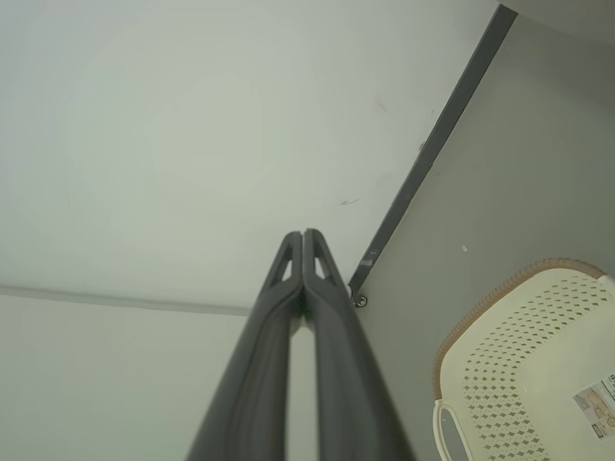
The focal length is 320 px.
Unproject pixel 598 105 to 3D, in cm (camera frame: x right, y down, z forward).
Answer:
(40.7, -17.5, 45.2)

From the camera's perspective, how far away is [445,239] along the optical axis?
0.710 meters

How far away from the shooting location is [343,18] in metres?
0.555

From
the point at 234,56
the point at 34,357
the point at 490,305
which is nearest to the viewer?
the point at 490,305

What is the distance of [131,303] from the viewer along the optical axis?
951mm

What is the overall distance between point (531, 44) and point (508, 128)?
14.7 centimetres

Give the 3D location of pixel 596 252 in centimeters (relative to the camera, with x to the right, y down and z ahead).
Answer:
(38.3, 2.9, 43.4)

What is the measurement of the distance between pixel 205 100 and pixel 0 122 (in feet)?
1.368

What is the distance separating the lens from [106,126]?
616 mm

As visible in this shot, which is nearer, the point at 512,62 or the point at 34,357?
the point at 512,62

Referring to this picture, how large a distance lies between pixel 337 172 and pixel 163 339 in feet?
2.250

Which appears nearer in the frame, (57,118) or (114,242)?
(57,118)

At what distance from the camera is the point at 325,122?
0.678 meters

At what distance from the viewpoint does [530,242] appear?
524mm

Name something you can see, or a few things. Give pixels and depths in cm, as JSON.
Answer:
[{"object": "printed sticker", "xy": [614, 404], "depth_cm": 38.4}]

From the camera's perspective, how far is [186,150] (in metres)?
0.675

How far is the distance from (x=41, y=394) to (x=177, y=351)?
1.070 ft

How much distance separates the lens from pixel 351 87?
2.086 ft
